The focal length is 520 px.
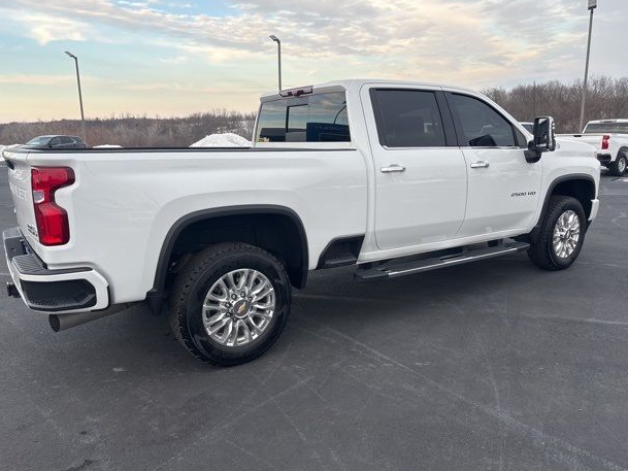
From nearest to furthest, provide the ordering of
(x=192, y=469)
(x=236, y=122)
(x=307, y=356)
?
(x=192, y=469), (x=307, y=356), (x=236, y=122)

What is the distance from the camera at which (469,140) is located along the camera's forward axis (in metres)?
4.99

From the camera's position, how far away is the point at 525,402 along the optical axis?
3216 mm

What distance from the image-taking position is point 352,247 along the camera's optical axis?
4.34m

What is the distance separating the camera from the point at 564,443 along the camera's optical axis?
2.80 m

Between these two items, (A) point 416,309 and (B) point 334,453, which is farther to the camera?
(A) point 416,309

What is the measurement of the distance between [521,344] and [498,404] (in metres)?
1.01

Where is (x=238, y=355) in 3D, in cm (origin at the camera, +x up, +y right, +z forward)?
(-85, -53, 373)

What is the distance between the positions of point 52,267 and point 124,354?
47.9 inches

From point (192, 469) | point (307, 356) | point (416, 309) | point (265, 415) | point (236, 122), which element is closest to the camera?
point (192, 469)

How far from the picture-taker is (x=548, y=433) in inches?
114

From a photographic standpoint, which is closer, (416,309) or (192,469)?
(192,469)

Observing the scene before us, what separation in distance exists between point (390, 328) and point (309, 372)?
1.07 meters

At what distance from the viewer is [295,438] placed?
288 centimetres

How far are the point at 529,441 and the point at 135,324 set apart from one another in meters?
3.32

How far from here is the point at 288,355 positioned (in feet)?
13.0

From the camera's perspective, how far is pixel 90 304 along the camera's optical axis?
124 inches

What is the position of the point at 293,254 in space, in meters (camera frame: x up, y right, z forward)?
(-0.15, -0.16, 4.12)

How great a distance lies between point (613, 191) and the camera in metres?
13.6

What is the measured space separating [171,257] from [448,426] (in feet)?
7.09

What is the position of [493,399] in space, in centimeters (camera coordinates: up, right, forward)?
(-102, 111, 326)

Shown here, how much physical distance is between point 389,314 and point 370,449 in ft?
6.93

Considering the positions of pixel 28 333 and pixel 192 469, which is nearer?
pixel 192 469
